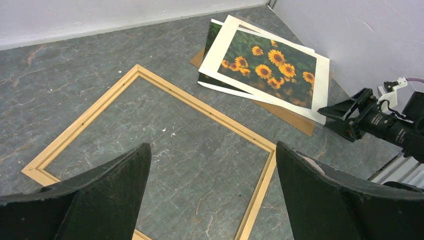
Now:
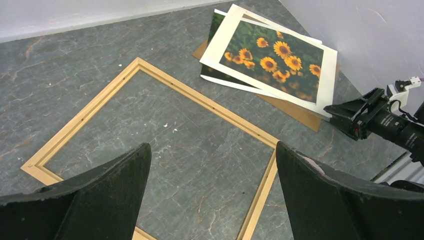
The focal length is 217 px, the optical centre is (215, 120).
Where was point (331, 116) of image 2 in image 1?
[325, 119]
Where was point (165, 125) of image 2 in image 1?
[164, 130]
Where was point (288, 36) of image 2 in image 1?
[282, 44]
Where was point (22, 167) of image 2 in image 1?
[22, 170]
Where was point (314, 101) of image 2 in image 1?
[308, 107]
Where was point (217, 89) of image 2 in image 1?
[214, 95]
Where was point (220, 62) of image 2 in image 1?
[218, 69]
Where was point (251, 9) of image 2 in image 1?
[246, 20]
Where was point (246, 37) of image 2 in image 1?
[241, 46]
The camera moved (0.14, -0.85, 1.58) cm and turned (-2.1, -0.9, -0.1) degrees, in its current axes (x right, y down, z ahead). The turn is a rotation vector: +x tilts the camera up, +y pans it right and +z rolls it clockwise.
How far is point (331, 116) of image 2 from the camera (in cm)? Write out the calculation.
Same point in image 1: (325, 119)
Lens distortion: small
With the camera's turn undone = (325, 119) rotated by (2.1, 0.9, 0.1) degrees = (329, 111)
Parallax in y = 111 - 116 = -5 px, too small to triangulate
Estimated depth ≈ 61.2 cm
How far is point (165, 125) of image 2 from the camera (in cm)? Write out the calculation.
Same point in image 1: (164, 130)
Lens distortion: small
With the camera's turn undone = (164, 130) rotated by (2.1, 0.9, 0.1) degrees = (168, 122)
Parallax in x = 168 - 165 = 3 px, too small to triangulate
Estimated depth ≈ 50.0 cm
